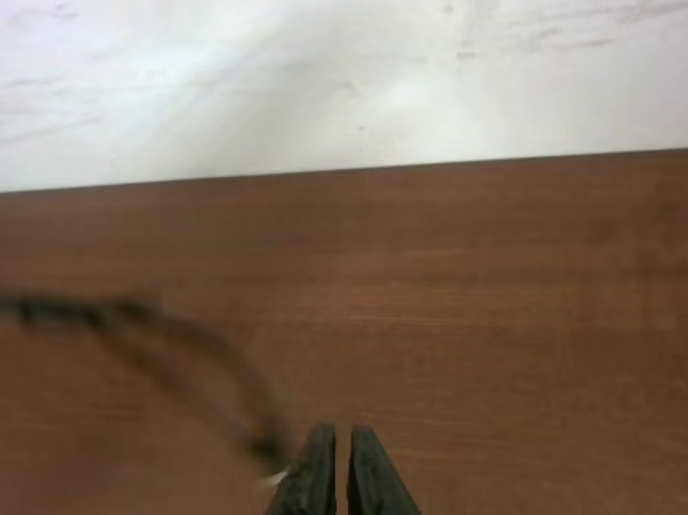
Is the spot at pixel [230, 289] farther from the camera than the spot at pixel [21, 185], or is it the other way around?
A. the spot at pixel [230, 289]
B. the spot at pixel [21, 185]
-> B
Work out how far the spot at pixel [117, 15] is from the camera's viewpoint.
A. 231.7 cm
B. 34.9 cm
C. 123.3 cm
D. 65.6 cm
-> B
how far away is the spot at pixel [653, 485] from the camera in this shot
A. 20.0 cm
B. 30.8 cm
C. 12.9 cm
D. 8.4 cm
-> B
How far is the spot at pixel [624, 19] from where the picture was taken?
A. 30.7 cm
B. 14.6 cm
-> A
What's the difference between how far the spot at pixel [232, 316] is and how far the spot at pixel [224, 0] is from the camera?
A. 11.4 cm
B. 6.6 cm
-> A
Work out how far the spot at pixel [230, 289] is from the spot at pixel [653, 485].
A. 34.0 cm
B. 54.0 cm
-> A
